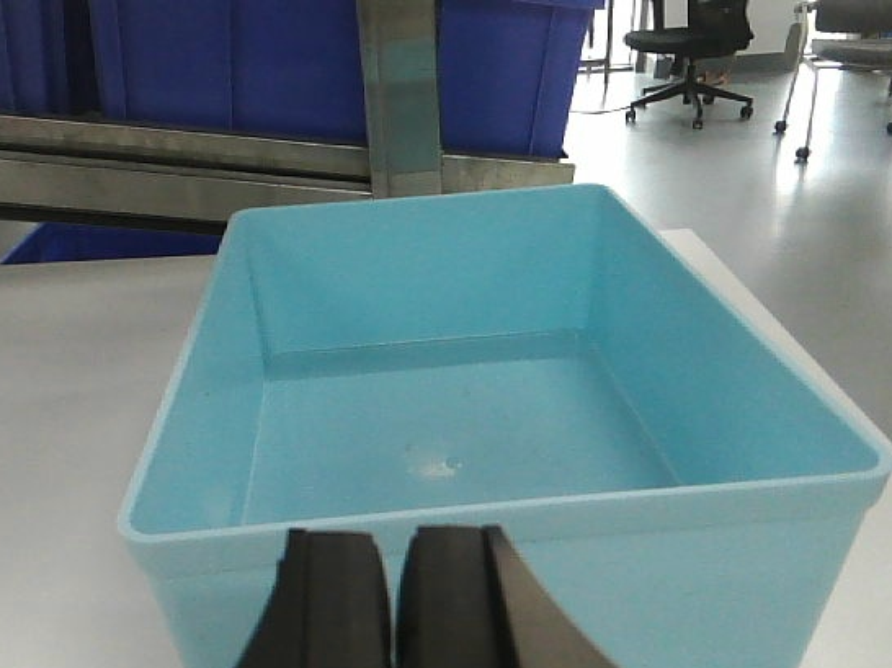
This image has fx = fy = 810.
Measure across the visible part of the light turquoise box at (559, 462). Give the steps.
True size ≈ 24.5 cm
Edges: (153, 423), (882, 494)
Size in pixels = √((882 − 153)² + (494 − 423)²) = 732 px
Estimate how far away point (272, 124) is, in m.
0.75
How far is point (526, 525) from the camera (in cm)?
24.7
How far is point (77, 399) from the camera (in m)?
0.51
